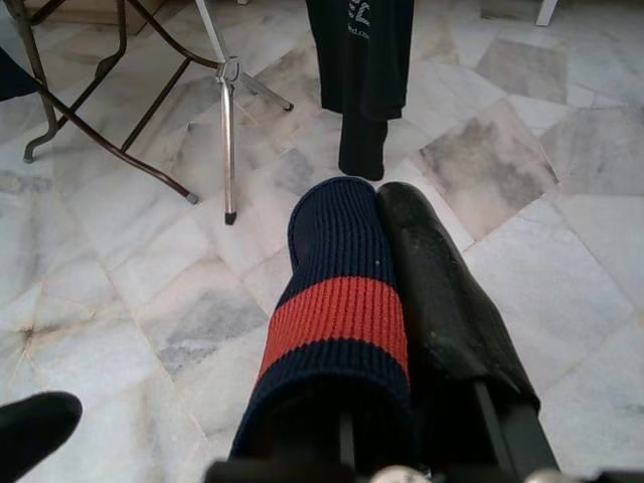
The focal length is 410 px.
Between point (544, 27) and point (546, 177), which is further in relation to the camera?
point (544, 27)

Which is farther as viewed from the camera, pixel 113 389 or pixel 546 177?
pixel 546 177

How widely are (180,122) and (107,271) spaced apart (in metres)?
0.517

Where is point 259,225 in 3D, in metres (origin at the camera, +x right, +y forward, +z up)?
(-0.159, 1.030, 0.029)

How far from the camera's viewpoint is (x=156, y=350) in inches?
35.35

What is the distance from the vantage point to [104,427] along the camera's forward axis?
0.831 m

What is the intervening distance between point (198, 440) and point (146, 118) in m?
0.816

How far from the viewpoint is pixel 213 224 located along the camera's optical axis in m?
1.047

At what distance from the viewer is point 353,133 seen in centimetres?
85.8

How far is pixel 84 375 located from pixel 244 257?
1.414 ft

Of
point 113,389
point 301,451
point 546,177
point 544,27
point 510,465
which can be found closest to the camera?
point 510,465

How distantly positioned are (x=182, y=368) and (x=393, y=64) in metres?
0.731

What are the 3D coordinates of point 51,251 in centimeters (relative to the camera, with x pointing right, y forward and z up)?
(-70.7, 105.9, -3.6)

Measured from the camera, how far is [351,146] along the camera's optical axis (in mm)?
893

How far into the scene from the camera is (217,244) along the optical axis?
3.337 ft

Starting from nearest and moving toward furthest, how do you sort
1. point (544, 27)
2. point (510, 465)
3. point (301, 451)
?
1. point (510, 465)
2. point (301, 451)
3. point (544, 27)

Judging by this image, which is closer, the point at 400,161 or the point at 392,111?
the point at 392,111

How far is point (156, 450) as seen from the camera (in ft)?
2.619

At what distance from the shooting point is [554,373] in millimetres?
791

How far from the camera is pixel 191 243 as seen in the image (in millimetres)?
1027

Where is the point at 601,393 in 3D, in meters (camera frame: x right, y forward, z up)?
(0.528, 0.766, -0.296)

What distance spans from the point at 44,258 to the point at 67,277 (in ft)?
0.330

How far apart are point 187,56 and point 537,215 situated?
106.5cm
